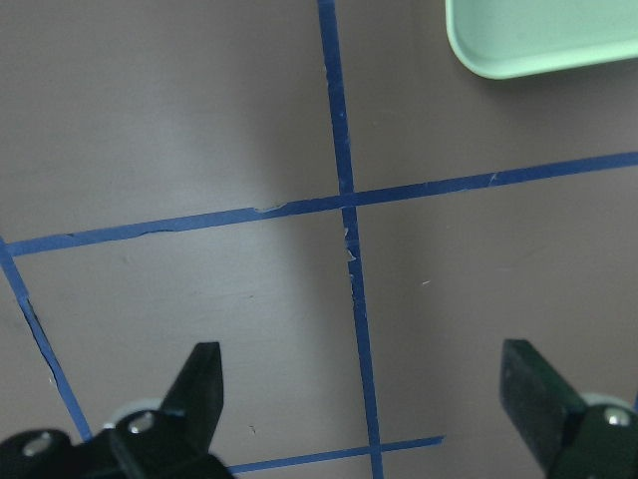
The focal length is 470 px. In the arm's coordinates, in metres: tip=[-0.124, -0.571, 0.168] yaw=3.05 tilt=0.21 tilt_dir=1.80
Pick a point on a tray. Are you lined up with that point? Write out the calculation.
Tray: at (503, 39)
Where the gripper would land: (331, 195)
Error right in the image ≈ 0.107 m
Error up in the image ≈ 0.094 m
Image right, in the arm's axes = (cos(yaw), sin(yaw)) = (cos(3.05), sin(3.05)) = (-0.996, 0.091)
Image up, in the arm's axes = (-sin(yaw), cos(yaw)) = (-0.091, -0.996)
Move = error right × image right + error up × image up = 0.107 × (-0.996, 0.091) + 0.094 × (-0.091, -0.996) = (-0.115, -0.084) m
Goal = tip + move = (-0.124, -0.571) + (-0.115, -0.084) = (-0.239, -0.655) m
Length of the move = √((-0.115)² + (-0.084)²) = 0.142 m
Lined up (within 0.02 m)? 0.142 ≥ 0.02, so no
